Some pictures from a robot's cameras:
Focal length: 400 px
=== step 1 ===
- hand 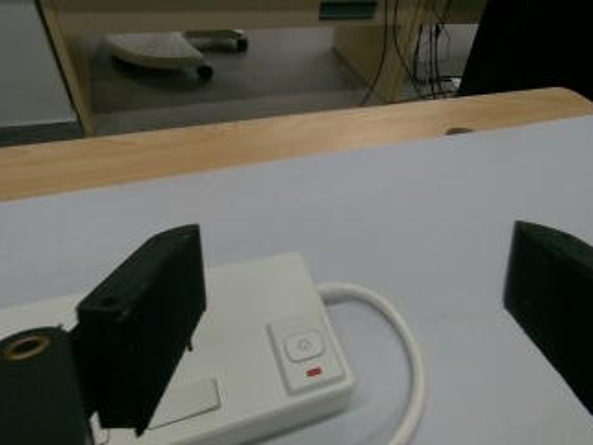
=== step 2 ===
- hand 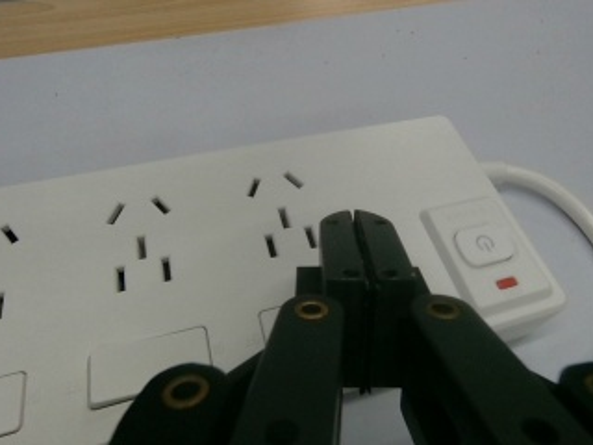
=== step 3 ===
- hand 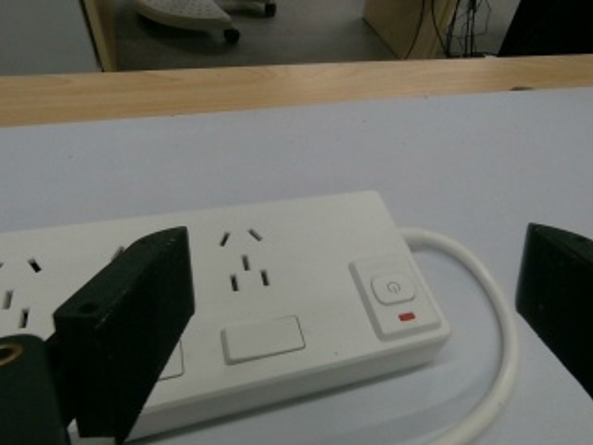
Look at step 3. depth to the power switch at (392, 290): 0.169 metres.
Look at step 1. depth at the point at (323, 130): 0.413 metres.
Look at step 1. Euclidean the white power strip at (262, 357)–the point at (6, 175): 0.274 metres.
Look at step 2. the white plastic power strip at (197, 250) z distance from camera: 0.122 metres.
